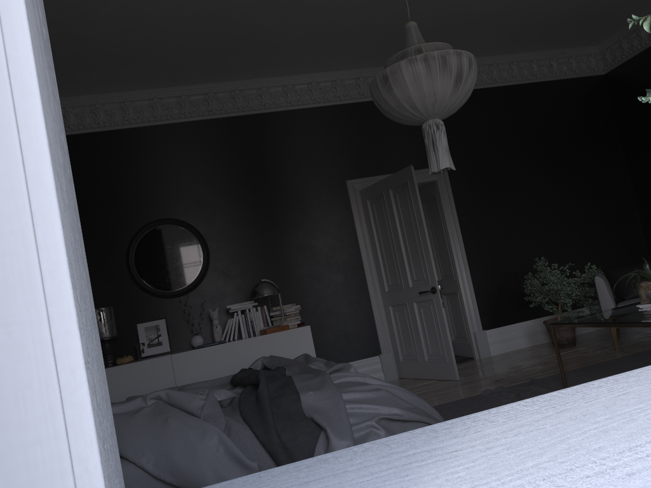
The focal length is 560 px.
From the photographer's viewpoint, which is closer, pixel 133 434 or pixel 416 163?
pixel 133 434

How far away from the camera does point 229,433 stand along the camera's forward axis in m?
2.71

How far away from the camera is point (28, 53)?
18.5 inches

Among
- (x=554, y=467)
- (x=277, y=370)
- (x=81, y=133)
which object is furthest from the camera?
(x=81, y=133)

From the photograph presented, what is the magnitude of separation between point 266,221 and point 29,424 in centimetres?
639

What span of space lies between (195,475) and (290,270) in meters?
4.32

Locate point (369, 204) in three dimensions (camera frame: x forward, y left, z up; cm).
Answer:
(698, -54, 63)

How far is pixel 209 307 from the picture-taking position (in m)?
6.50

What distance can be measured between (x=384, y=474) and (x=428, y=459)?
6cm

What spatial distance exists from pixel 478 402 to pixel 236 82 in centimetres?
456

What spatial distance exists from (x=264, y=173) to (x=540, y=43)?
13.5 ft

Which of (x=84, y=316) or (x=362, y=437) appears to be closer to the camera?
(x=84, y=316)

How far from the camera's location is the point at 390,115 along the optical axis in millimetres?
4125

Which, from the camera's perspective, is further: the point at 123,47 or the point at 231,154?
the point at 231,154

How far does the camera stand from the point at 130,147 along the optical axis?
6.52 m

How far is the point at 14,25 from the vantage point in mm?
470

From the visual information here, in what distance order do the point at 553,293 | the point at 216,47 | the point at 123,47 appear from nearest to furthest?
the point at 123,47 → the point at 216,47 → the point at 553,293

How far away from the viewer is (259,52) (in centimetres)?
616

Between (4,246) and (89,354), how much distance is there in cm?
11

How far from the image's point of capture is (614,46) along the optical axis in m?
7.86

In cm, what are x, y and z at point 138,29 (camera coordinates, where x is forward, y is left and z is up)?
(522, 173, 209)

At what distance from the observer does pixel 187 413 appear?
2832 millimetres

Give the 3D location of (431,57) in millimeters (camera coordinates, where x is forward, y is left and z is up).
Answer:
(3752, -709, 1317)
